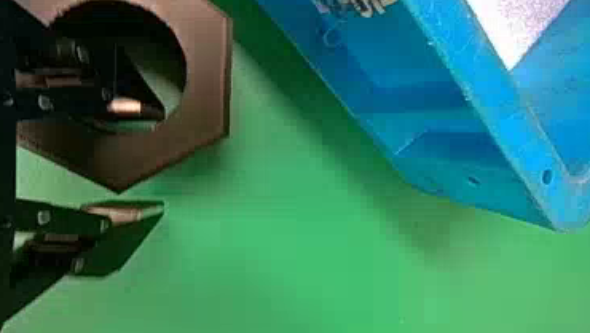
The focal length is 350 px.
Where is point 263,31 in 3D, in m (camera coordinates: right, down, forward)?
(-0.018, -0.080, 0.201)

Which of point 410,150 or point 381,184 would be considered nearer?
point 410,150

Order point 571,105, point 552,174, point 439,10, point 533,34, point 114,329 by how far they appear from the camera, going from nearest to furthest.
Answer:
1. point 439,10
2. point 552,174
3. point 571,105
4. point 114,329
5. point 533,34

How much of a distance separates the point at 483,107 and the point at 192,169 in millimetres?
151

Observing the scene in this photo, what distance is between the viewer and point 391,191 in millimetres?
236

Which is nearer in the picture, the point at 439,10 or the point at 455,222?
the point at 439,10

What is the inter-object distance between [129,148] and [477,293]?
0.269 meters

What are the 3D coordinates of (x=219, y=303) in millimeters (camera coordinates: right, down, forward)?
(-46, 84, 212)

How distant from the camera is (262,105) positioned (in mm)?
206

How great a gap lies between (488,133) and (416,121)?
50 millimetres

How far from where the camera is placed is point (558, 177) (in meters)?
0.134

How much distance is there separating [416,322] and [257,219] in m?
0.147

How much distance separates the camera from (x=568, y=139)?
15.8 cm

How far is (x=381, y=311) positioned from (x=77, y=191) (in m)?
0.208

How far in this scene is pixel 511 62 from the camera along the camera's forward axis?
22.6 centimetres

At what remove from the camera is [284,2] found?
0.581ft

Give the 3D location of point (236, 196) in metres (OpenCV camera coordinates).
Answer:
(-0.035, 0.018, 0.208)

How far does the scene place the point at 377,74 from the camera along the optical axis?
183 millimetres

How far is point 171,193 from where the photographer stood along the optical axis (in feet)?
0.649

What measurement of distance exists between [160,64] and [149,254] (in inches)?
4.18

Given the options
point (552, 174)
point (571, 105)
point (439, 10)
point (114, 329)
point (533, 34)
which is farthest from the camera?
point (533, 34)

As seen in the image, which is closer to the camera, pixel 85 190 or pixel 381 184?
pixel 85 190

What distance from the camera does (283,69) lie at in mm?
207
